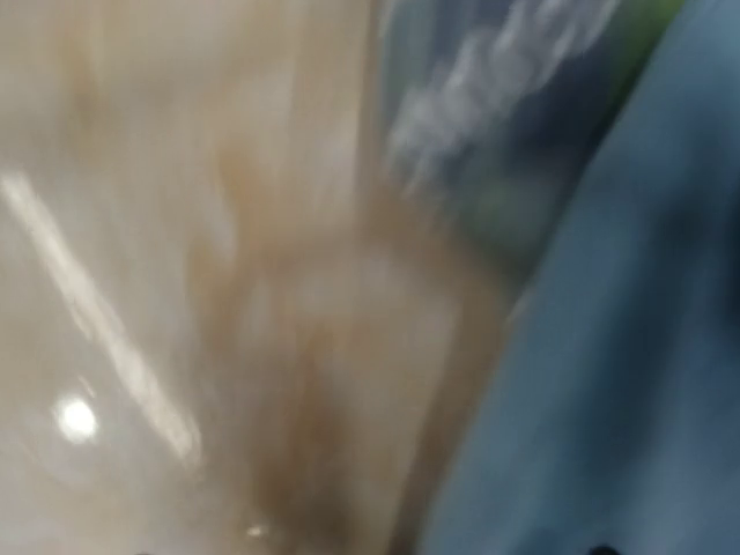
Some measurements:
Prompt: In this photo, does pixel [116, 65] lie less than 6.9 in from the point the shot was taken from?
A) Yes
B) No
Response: A) Yes

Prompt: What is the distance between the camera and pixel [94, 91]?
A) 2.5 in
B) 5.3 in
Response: B) 5.3 in

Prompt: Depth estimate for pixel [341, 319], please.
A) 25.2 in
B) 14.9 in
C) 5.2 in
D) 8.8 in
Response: C) 5.2 in

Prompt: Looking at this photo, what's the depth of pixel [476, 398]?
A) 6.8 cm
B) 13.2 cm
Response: B) 13.2 cm

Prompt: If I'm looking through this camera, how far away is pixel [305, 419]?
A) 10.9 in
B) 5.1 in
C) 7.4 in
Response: B) 5.1 in

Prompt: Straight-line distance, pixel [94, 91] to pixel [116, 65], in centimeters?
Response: 0.9 cm

